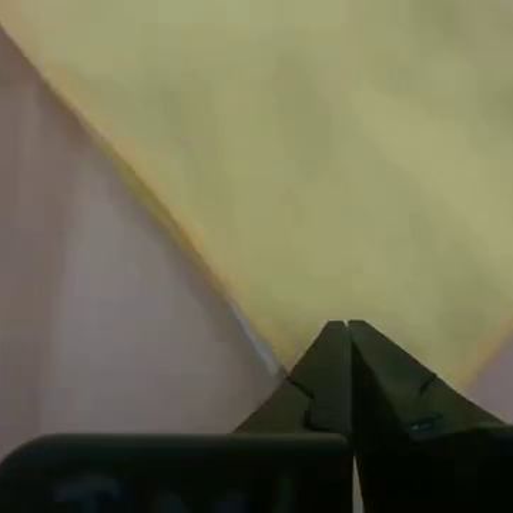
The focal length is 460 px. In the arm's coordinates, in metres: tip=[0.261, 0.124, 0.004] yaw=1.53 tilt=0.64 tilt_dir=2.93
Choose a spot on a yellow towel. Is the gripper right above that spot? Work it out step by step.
Yellow towel: pixel (388, 156)
Where the gripper would land: (325, 345)
Error right in the picture ≈ 0.020 m
Error up in the picture ≈ 0.057 m
Picture right, in the arm's axes = (cos(yaw), sin(yaw)) = (cos(1.53), sin(1.53)) = (0.041, 0.999)
Picture up, in the arm's axes = (-sin(yaw), cos(yaw)) = (-0.999, 0.041)
Move = error right * picture right + error up * picture up = 0.020 * (0.041, 0.999) + 0.057 * (-0.999, 0.041) = (-0.056, 0.022) m
Target = tip + move = (0.261, 0.124) + (-0.056, 0.022) = (0.205, 0.146) m
Distance to move = sqrt((-0.056)^2 + 0.022^2) = 0.060 m
Lined up (within 0.02 m)? 0.060 >= 0.02, so no
